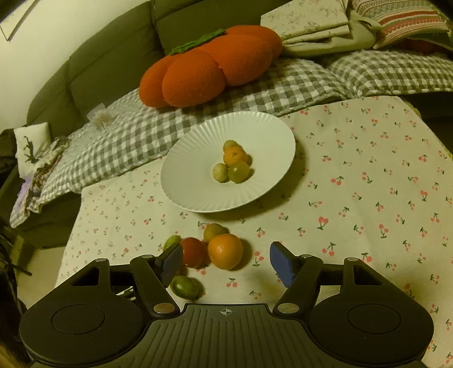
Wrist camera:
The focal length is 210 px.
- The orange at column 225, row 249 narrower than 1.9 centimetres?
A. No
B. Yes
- A. No
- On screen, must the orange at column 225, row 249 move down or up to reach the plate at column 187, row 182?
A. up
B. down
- A. up
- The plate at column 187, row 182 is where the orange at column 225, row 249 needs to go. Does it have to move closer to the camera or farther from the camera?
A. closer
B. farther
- B. farther
